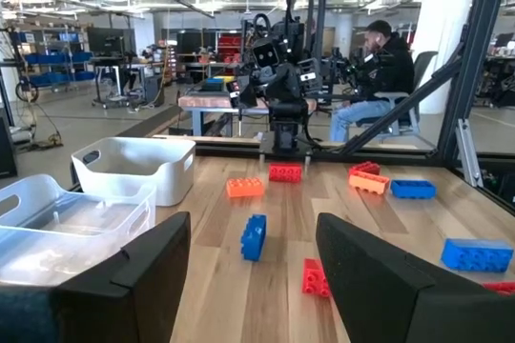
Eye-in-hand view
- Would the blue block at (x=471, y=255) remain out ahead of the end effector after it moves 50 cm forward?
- no
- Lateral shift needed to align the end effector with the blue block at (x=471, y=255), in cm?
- right 26.7 cm
